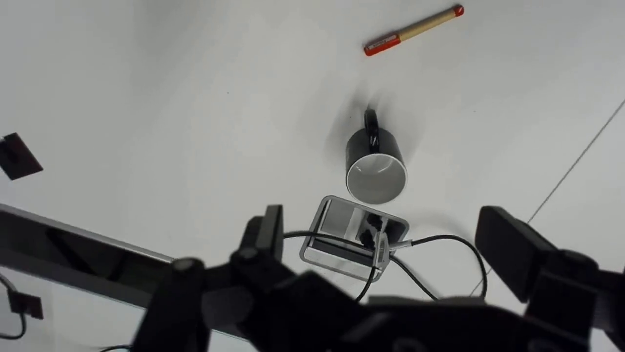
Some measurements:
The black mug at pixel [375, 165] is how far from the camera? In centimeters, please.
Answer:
55.2
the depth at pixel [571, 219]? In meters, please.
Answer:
0.586
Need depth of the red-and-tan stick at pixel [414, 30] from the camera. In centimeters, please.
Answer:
47.1
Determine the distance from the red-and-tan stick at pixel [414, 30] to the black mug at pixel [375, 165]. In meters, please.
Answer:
0.197
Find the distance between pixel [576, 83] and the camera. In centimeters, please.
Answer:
49.1
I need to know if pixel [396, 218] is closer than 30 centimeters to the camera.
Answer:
Nope
